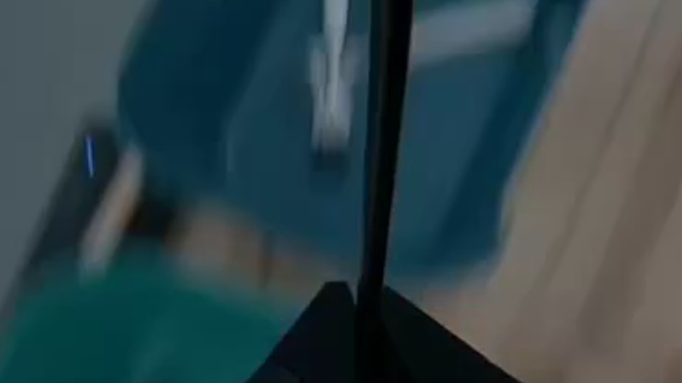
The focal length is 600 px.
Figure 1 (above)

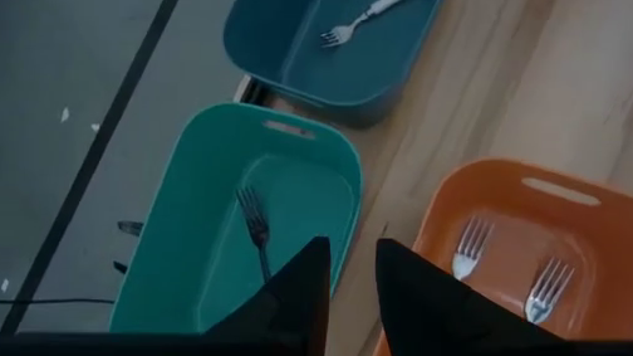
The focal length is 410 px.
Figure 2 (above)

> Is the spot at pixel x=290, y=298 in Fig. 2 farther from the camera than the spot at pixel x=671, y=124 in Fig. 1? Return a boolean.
False
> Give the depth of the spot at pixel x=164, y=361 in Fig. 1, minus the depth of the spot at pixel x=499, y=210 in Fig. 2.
-0.066 metres.
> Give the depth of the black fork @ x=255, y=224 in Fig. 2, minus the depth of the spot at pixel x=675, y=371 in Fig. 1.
0.138 metres.
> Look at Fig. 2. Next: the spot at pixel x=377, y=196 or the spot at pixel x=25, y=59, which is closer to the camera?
The spot at pixel x=377, y=196.
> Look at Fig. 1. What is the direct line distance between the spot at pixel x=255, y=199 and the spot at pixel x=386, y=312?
0.281 metres.
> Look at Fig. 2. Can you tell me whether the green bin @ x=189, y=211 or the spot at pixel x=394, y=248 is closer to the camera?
The spot at pixel x=394, y=248.
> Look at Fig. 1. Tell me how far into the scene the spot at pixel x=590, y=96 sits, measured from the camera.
0.377 metres.
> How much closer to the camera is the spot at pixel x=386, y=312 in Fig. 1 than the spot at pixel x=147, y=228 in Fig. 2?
0.293 metres.
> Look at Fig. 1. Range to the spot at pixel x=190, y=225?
0.366 metres.
